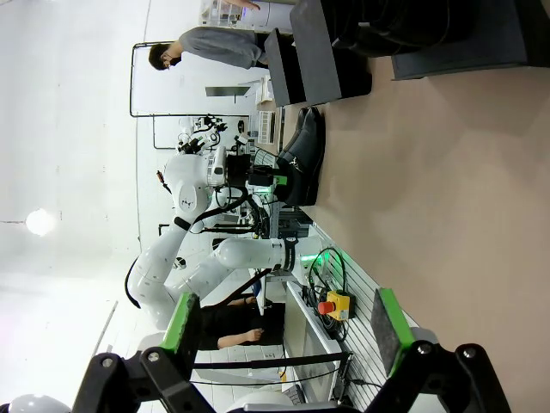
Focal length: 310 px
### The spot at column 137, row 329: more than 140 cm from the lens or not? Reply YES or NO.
YES

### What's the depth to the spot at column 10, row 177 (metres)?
The depth is 3.707 m.

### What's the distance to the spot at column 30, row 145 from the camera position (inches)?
147.3 in.

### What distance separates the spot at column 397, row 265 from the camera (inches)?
Approximately 18.4 in.

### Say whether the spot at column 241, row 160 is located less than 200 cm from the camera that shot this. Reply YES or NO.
YES

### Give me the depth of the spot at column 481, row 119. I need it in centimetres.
It's about 29.1 cm away.

